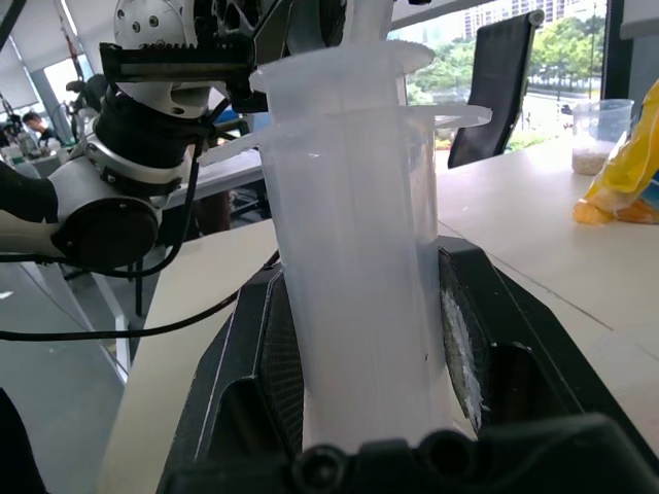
Estimate the camera's range to point (621,215). Give it in inches. Tell me briefly.

Roughly 17.5 in from the viewpoint.

Would you say point (534,337) sits under 1 in away from the camera?

no

In terms of distance to the camera, which is greater: point (551,291) or point (569,186)? Answer in a sentence.

Point (569,186) is deeper.

How much distance lies between point (551,291) and point (163,89), point to point, in inches? Tell me briefly.

Around 14.0 in.

What's the depth to point (105,219), in inches? Answer in a sentence.

It's 10.1 in away.

Give me the range from the camera to point (163,89). Give it in inches. Tell me briefly.

Estimated at 8.8 in.

